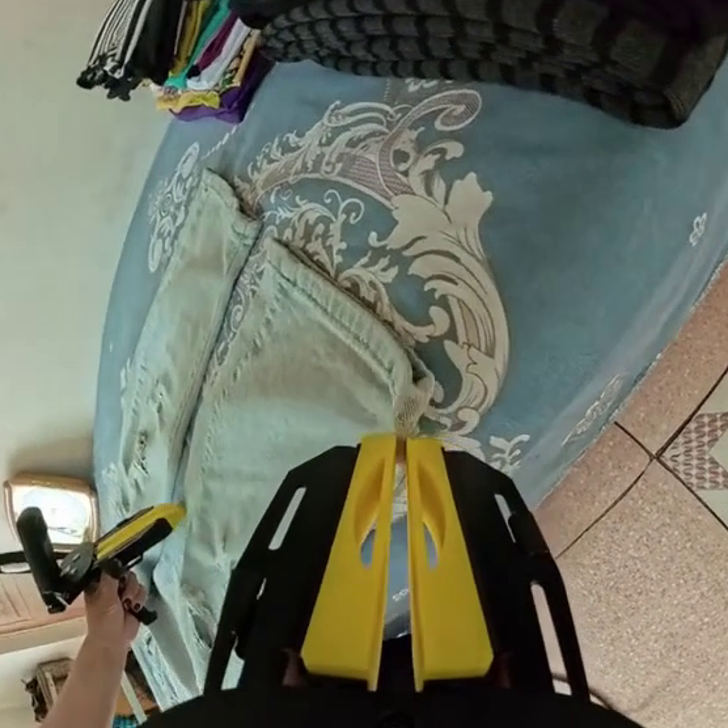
<question>Distance from camera to point column 644, row 246 minus distance to point column 660, row 169: what is it? Round it.</question>
<answer>2 centimeters</answer>
<question>Between point column 634, row 618 and point column 444, row 393, which is nearer the lens?</question>
<answer>Point column 444, row 393</answer>
<question>Please estimate how far point column 444, row 393 lies from point column 585, row 521. Round it.</question>
<answer>56 centimeters</answer>
<question>Which lies at a shorter distance from the camera: point column 334, row 290 or point column 585, row 521?</question>
<answer>Point column 334, row 290</answer>
